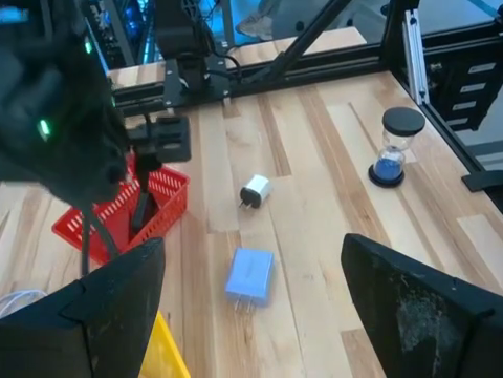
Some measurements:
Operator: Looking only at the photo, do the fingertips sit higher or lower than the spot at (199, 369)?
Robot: higher
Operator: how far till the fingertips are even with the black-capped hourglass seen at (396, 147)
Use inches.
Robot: 12.4 in
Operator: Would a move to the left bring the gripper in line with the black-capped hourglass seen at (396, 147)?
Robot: no
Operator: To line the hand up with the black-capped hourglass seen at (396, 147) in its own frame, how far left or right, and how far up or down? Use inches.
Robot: right: 7.8 in and down: 1.4 in
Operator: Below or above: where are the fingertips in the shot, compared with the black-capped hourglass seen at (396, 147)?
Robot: below
